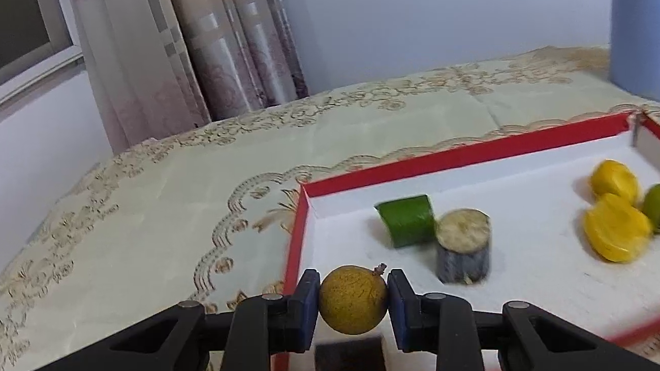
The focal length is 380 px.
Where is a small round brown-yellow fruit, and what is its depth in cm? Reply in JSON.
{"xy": [352, 297], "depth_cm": 13.0}
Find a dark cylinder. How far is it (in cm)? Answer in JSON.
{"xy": [463, 246], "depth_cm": 21.0}
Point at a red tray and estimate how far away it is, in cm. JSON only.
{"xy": [458, 150], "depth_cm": 29.7}
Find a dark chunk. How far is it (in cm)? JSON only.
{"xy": [349, 361], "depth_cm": 16.2}
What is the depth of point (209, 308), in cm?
25.8
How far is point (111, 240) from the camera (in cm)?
37.4
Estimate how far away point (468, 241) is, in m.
0.21
